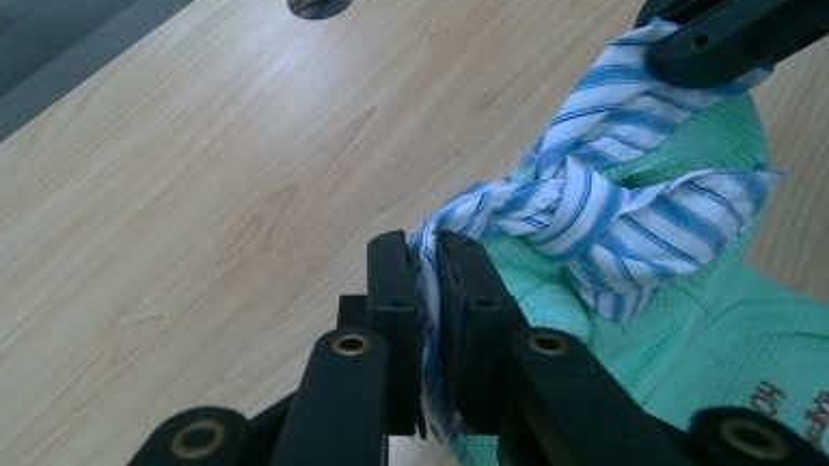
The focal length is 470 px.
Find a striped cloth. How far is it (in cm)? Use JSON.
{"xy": [629, 238], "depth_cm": 10.2}
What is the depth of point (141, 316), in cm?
24.1
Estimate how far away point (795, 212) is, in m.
0.23
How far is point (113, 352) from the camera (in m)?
0.23
